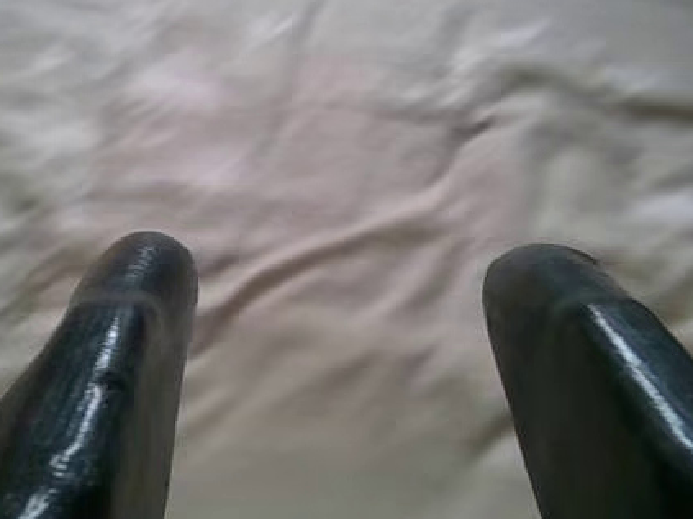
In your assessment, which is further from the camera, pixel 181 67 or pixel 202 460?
pixel 181 67

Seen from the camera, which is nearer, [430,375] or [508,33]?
[430,375]

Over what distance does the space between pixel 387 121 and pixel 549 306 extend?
46.6cm

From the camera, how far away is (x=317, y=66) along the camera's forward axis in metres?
0.563

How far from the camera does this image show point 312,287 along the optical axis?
43.2 cm

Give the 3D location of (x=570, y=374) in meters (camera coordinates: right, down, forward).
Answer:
(0.025, 0.013, 0.077)

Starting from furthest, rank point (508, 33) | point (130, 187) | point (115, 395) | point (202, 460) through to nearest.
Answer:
point (508, 33) → point (130, 187) → point (202, 460) → point (115, 395)

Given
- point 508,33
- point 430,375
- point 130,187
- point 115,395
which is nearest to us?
point 115,395

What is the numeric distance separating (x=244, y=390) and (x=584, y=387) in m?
0.328

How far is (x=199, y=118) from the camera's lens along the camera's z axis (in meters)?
0.511

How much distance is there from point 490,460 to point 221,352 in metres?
0.167

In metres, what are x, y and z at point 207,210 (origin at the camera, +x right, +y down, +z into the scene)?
(-0.099, -0.034, 0.459)

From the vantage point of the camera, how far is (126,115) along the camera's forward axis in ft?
1.655

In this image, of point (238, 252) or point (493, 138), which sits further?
point (493, 138)

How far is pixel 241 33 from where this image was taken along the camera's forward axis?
57.9 cm

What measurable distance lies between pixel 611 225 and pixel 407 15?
0.277m

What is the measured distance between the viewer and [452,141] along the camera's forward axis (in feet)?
1.734

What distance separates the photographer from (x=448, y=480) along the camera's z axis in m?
0.369

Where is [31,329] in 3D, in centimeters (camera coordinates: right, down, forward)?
(-19.3, 4.4, 39.0)

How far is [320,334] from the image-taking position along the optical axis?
41.1 cm

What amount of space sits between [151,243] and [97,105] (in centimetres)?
46.3

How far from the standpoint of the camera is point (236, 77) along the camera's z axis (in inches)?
21.42

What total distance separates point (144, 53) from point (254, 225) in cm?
21.1
